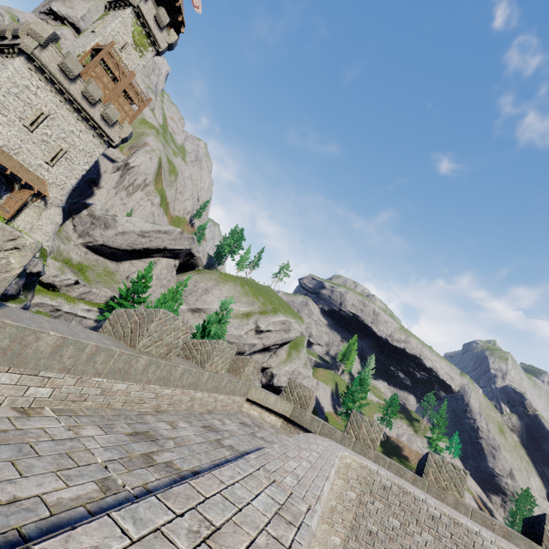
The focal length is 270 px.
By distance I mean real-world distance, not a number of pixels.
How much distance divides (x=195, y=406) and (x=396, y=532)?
5843 mm

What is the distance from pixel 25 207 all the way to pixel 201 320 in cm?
2536

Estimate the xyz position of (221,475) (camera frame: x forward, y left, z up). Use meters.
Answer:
(2.42, 0.46, -1.77)

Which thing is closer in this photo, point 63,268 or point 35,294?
point 35,294

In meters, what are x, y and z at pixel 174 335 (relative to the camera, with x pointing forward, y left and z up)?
(6.52, 2.37, -1.46)

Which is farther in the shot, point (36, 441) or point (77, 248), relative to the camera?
point (77, 248)

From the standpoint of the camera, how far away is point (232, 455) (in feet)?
19.7

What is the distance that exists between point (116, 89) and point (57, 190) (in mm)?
13533

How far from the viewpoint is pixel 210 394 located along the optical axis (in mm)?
8438

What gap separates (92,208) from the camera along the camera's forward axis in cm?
4000

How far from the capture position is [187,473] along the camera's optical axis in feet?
14.4

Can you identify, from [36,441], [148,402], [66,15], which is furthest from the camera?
[66,15]

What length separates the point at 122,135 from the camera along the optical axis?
33.2 m

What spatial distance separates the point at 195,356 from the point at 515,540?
38.1ft

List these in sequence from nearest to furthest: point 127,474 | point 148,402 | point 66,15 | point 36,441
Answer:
point 36,441
point 127,474
point 148,402
point 66,15

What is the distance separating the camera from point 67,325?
471 cm

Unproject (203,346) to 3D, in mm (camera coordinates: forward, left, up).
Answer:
(8570, 2210, -2263)

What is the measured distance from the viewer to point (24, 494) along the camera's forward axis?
8.38 feet

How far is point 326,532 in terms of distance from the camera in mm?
6711

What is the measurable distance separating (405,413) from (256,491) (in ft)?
299

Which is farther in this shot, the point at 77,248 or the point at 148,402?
the point at 77,248

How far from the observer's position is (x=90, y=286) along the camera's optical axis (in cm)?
3528

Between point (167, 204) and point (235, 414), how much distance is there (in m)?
66.5
